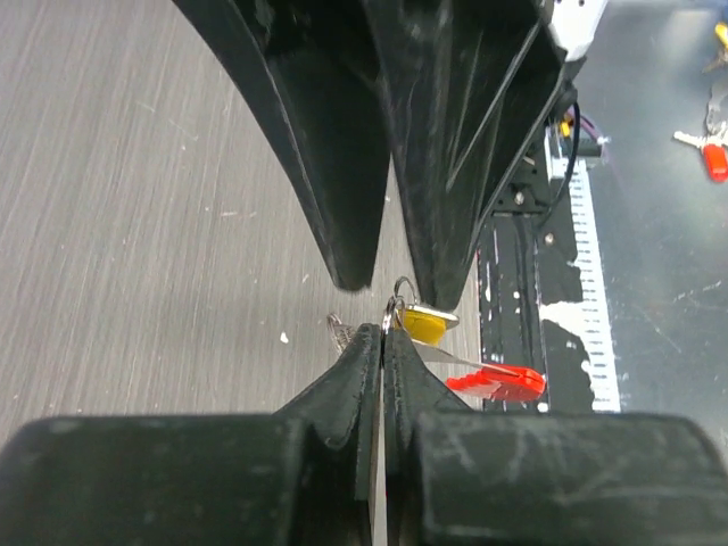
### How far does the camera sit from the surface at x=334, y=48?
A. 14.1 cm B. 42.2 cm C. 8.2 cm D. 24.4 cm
A

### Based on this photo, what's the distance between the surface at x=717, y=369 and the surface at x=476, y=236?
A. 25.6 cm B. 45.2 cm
B

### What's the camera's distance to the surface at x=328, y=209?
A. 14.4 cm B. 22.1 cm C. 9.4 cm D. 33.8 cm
A

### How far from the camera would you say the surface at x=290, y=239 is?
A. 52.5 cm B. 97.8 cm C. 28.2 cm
A

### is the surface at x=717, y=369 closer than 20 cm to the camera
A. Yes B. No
B

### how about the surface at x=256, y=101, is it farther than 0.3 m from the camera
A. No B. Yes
A

